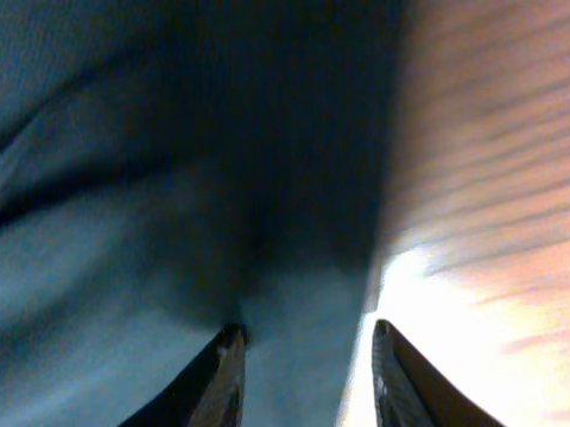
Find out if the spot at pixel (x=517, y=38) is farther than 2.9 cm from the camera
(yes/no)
yes
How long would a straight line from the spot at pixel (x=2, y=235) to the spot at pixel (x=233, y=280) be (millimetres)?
about 59 mm
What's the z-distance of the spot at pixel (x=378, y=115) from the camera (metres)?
about 0.081 m
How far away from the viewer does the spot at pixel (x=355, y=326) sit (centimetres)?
about 10.9 cm
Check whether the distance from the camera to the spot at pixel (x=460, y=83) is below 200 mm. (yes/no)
yes
